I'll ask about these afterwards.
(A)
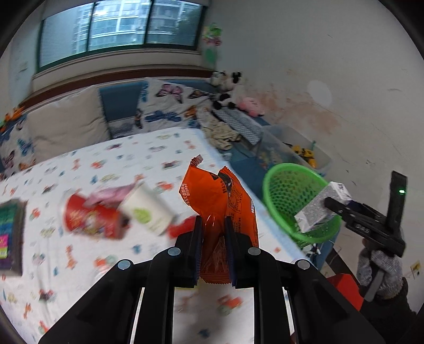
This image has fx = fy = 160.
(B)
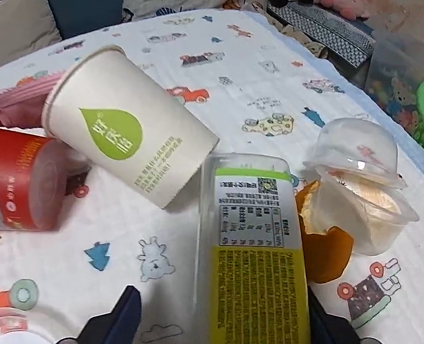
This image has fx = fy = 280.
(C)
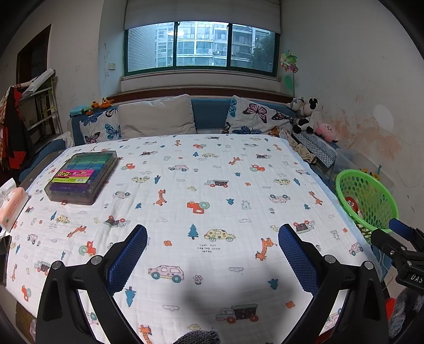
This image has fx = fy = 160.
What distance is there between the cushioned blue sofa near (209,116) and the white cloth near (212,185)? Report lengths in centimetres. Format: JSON {"estimate_cm": 104.1}
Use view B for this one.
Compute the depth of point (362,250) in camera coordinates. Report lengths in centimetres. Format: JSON {"estimate_cm": 13.8}
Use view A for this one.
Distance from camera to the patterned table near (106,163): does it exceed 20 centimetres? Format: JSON {"estimate": true}
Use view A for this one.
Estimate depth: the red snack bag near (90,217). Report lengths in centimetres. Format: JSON {"estimate_cm": 21.1}
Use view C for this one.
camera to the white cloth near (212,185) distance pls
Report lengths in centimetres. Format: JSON {"estimate_cm": 38.3}
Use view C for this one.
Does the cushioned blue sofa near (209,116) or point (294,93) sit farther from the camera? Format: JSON {"estimate": "point (294,93)"}
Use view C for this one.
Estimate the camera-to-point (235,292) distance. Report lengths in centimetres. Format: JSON {"estimate_cm": 18.8}
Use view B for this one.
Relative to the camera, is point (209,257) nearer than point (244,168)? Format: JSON {"estimate": true}
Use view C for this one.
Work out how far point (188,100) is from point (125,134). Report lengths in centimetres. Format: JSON {"estimate_cm": 55.7}
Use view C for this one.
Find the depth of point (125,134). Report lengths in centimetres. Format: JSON {"estimate_cm": 110.0}
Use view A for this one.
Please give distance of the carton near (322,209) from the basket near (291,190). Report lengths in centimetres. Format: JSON {"estimate_cm": 32.5}
